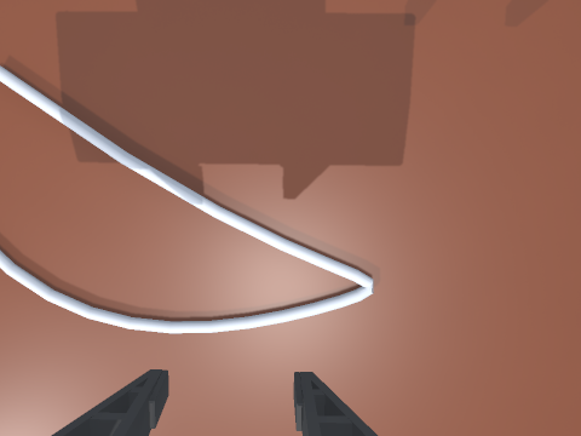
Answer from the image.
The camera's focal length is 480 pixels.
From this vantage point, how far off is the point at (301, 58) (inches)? 8 inches
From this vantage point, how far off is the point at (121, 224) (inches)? 8 inches
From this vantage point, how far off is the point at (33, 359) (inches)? 9 inches
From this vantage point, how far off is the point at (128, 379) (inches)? 9 inches
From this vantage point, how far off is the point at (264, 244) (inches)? 8 inches
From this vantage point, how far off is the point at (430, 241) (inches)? 8 inches
